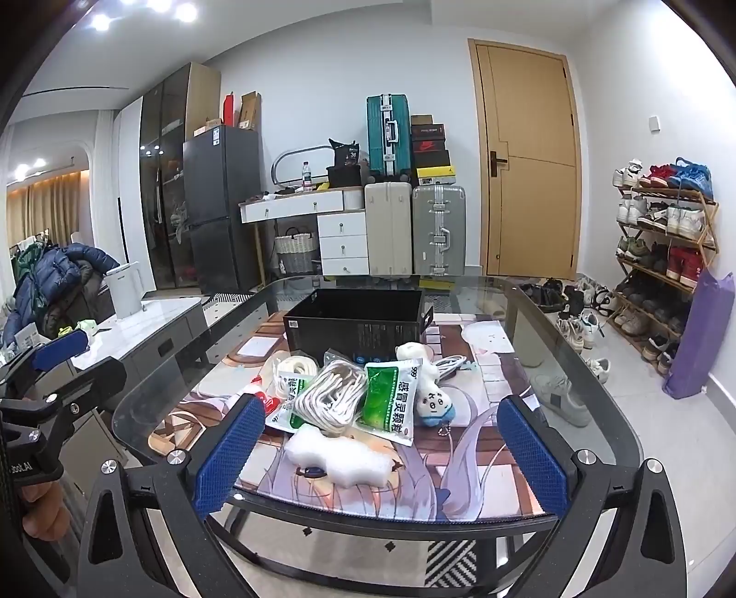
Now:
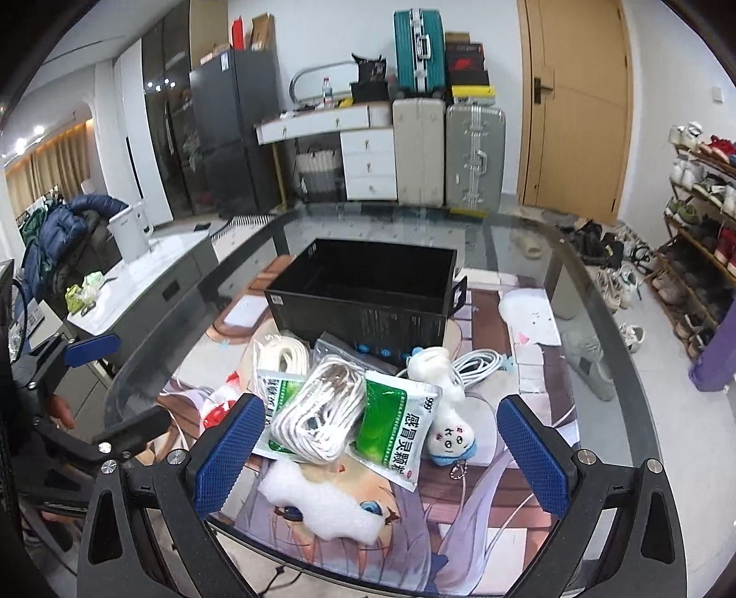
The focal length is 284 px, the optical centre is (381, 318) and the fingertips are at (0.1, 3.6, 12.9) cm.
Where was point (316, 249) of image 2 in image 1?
[316, 296]
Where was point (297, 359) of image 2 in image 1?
[308, 368]
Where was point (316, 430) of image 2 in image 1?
[331, 403]
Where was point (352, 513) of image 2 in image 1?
[367, 460]
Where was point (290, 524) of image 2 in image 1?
[310, 481]
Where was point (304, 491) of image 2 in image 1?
[326, 449]
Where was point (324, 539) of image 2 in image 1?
[344, 485]
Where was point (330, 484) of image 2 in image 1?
[346, 441]
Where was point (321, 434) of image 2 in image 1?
[335, 406]
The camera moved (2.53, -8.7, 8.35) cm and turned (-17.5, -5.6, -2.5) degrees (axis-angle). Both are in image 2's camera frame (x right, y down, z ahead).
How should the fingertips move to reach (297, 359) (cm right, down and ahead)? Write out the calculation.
In image 1: (308, 368)
Lens distortion: small
With the camera's turn undone = (308, 368) rotated by (17.5, 5.6, 2.5) degrees = (337, 278)
Parallax in y = 278 - 359 = -81 px
Pixels from centre = 278 - 318 = -40 px
Depth = (focal length * move down - pixels from centre * move ahead) / parallax = (284 * (-8.7) - (-40) * 8.35) / (-81) = (-2470.8 - (-334)) / (-81) = -2136.8 / (-81) = 26.4 cm
Right of the camera ~ -8.1 cm
Down from the camera ~ 4.0 cm
From the fingertips = (right, down, depth) - fingertips = (-8.1, 4.0, 26.4) - (0.1, 3.6, 12.9) = (-8.2, 0.4, 13.5) cm
If I closed now, would that point be between the fingertips? no
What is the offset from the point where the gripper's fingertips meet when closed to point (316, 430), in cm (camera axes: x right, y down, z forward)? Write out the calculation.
In image 1: (331, 403)
Lens distortion: small
With the camera's turn undone = (331, 403) rotated by (17.5, 5.6, 2.5) degrees = (359, 312)
Parallax in y = 312 - 430 = -118 px
Pixels from centre = 312 - 318 = -6 px
Depth = (focal length * move down - pixels from centre * move ahead) / parallax = (284 * (-8.7) - (-6) * 8.35) / (-118) = (-2470.8 - (-50.1)) / (-118) = -2420.7 / (-118) = 20.5 cm
Right of the camera ~ -5.1 cm
Down from the camera ~ 8.8 cm
From the fingertips = (right, down, depth) - fingertips = (-5.1, 8.8, 20.5) - (0.1, 3.6, 12.9) = (-5.2, 5.2, 7.6) cm
If I closed now, would that point be between the fingertips? no
